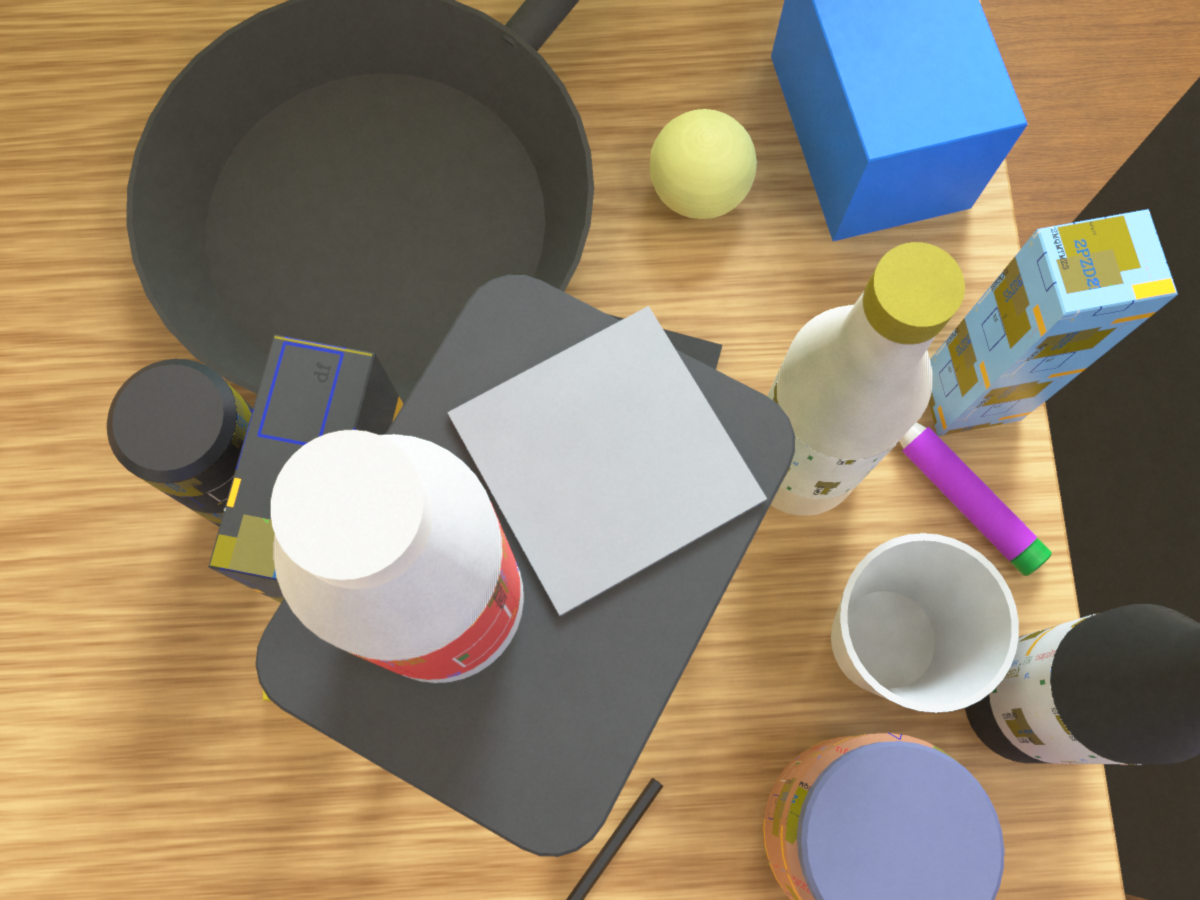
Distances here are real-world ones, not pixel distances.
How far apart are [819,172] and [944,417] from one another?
0.150 m

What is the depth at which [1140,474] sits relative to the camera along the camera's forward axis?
120.9 centimetres

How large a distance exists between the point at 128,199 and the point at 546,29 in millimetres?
236

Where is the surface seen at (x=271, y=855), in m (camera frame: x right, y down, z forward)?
(-0.157, 0.194, 0.556)

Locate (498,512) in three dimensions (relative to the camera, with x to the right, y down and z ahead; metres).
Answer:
(-0.032, 0.020, 0.369)

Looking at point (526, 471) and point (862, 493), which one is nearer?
point (526, 471)

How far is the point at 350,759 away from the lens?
568 mm

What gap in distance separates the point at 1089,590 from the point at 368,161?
3.412ft

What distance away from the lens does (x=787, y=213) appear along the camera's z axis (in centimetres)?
64.3

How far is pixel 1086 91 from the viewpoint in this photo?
5.164 ft

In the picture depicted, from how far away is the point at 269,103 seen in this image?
652 mm

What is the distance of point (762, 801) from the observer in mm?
562

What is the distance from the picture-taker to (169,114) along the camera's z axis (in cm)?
61.4

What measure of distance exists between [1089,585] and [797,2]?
3.163 ft

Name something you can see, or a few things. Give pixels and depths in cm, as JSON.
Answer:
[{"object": "ball", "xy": [703, 164], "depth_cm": 59.1}, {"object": "bottle", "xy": [395, 555], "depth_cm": 22.6}]

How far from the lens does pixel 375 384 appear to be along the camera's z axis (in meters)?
0.456

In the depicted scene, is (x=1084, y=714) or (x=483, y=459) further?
(x=1084, y=714)

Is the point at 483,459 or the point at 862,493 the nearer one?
the point at 483,459
